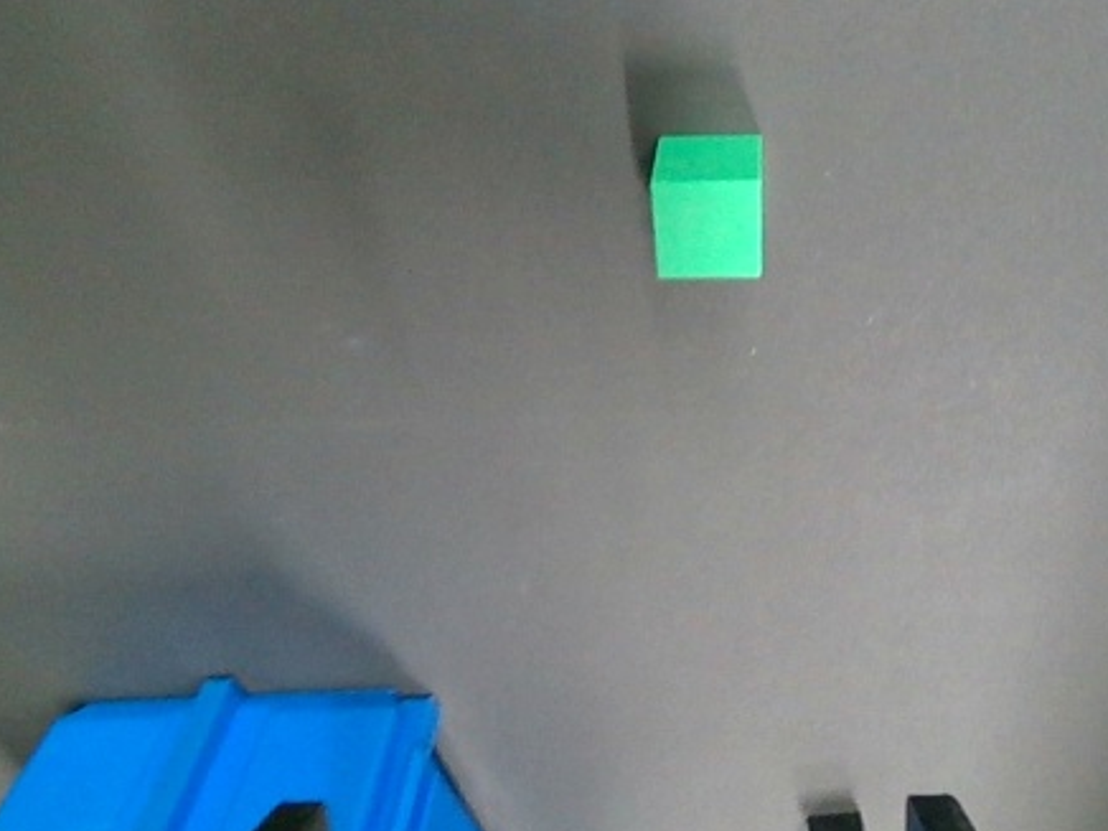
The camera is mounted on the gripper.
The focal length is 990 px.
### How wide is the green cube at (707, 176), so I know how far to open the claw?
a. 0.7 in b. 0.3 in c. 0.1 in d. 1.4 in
d

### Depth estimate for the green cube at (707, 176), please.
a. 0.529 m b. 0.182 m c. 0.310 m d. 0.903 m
c

